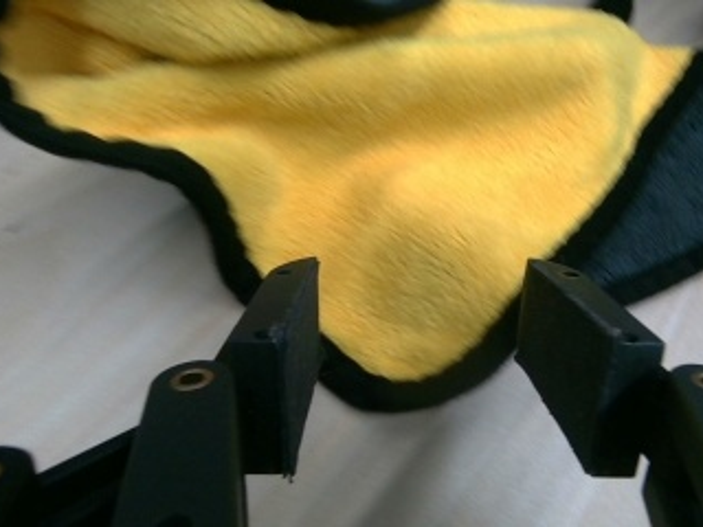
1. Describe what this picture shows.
A black two-jawed gripper is positioned over a fluffy yellow cloth with black edging and a dark grey side, lying on a pale surface.
2. How far from the camera would you say the point at (365, 321) is? Roughly is fine. Write numbers in words.
fifteen centimetres
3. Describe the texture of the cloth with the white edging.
The edging is black; the cloth looks fluffy.
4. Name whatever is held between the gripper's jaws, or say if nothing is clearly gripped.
Nothing is clearly gripped.
